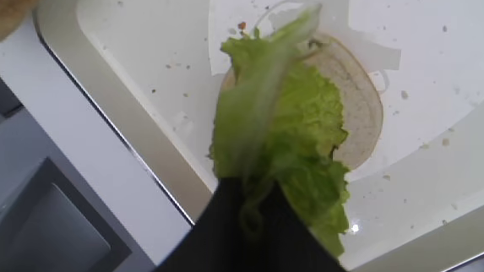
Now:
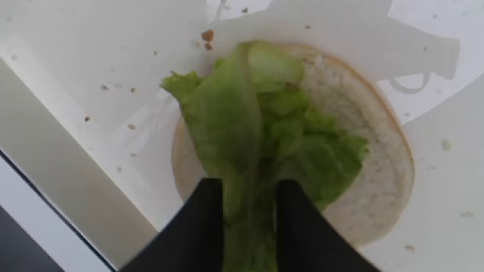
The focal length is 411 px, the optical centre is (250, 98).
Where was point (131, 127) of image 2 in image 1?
[185, 95]
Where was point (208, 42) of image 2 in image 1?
[242, 30]
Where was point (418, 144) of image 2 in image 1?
[385, 94]
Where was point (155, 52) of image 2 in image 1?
[205, 39]
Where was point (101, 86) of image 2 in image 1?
[166, 65]
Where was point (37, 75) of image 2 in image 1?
[120, 60]
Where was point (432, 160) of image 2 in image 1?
[395, 105]
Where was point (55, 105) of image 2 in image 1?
[131, 81]
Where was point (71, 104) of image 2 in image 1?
[143, 80]
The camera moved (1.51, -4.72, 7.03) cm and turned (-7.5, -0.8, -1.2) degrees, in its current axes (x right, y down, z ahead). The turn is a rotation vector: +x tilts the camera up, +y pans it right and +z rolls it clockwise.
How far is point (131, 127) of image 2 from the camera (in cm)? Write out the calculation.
Match in image 1: (185, 95)
Lens distortion: small
Corrected for the turn = (185, 95) rotated by (7.5, 0.8, 1.2) degrees = (191, 40)
Shift in y = 40 - 127 = -87 px
Pixels from centre = 40 - 98 = -58 px
Depth = (focal length * move down - pixels from centre * move ahead) / shift = (411 * (-4.72) - (-58) * 7.03) / (-87) = (-1939.92 - (-407.74)) / (-87) = -1532.18 / (-87) = 17.6 cm
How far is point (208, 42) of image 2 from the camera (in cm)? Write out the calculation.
Match in image 1: (242, 30)
Lens distortion: small
Corrected for the turn = (242, 30) rotated by (7.5, 0.8, 1.2) degrees = (250, -27)
Shift in y = -27 - 42 = -69 px
Pixels from centre = -27 - 98 = -125 px
Depth = (focal length * move down - pixels from centre * move ahead) / shift = (411 * (-4.72) - (-125) * 7.03) / (-69) = (-1939.92 - (-878.75)) / (-69) = -1061.17 / (-69) = 15.4 cm
